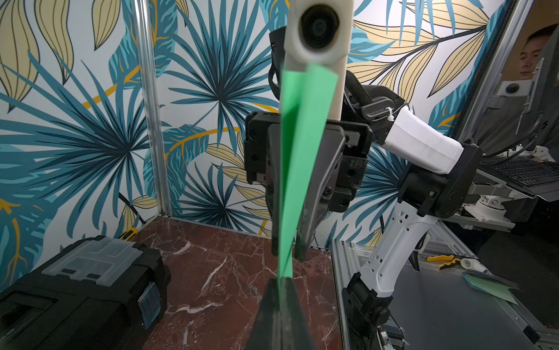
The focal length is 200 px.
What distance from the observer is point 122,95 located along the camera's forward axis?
2.025 feet

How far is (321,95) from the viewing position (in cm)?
6.2

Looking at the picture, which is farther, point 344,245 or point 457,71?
point 344,245

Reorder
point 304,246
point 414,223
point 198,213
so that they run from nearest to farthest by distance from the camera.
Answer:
point 304,246 < point 414,223 < point 198,213

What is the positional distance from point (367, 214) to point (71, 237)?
929mm

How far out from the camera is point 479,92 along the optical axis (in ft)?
1.769

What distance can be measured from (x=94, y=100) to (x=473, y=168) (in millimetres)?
887

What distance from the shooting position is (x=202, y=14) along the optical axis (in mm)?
596

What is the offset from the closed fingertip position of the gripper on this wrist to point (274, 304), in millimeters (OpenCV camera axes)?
(-2, -4, -21)

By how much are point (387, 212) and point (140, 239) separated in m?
0.897

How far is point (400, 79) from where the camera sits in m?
0.576

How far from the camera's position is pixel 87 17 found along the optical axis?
1.621ft

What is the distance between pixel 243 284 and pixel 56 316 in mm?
385

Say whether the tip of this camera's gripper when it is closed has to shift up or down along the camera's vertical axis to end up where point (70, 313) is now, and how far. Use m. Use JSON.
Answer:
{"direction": "down", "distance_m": 0.148}

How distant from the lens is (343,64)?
0.386ft

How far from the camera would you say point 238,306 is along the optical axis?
1.705ft

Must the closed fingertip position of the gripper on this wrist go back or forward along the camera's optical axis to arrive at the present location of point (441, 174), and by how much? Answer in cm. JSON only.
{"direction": "forward", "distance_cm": 25.0}

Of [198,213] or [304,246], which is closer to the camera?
[304,246]

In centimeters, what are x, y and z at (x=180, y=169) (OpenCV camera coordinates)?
(-40.5, -1.8, 80.1)

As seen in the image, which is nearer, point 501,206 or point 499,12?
point 499,12

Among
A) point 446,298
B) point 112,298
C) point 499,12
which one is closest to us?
point 112,298

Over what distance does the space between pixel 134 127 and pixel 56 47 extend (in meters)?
0.260

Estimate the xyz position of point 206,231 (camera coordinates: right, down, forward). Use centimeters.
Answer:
(-28.2, 20.8, 76.1)

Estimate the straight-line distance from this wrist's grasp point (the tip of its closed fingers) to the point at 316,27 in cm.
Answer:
12.5

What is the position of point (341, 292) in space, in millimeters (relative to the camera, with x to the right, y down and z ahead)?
(191, 336, 592)

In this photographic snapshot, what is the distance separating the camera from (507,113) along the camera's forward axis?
21.59 inches

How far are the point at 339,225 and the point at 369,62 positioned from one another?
1.760 ft
